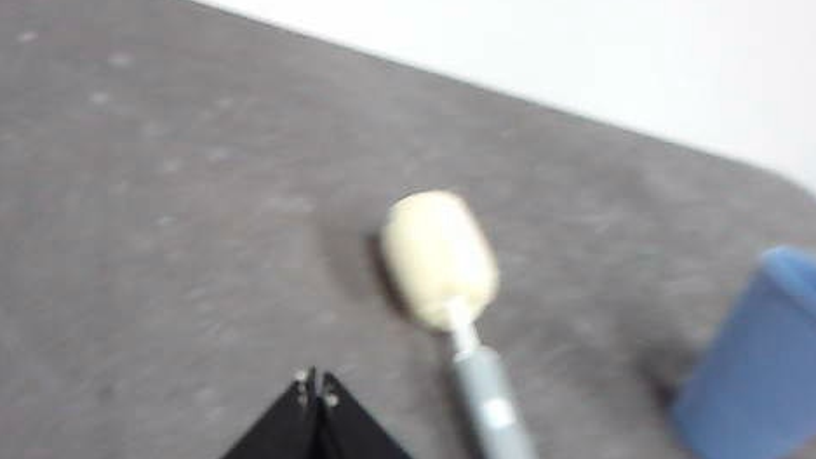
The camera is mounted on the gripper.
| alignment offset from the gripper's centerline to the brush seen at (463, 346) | Right 8cm, then down 12cm. |
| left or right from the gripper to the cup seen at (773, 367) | Right. |
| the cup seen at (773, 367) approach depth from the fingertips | 23cm. |
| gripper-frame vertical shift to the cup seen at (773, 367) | Down 13cm. |
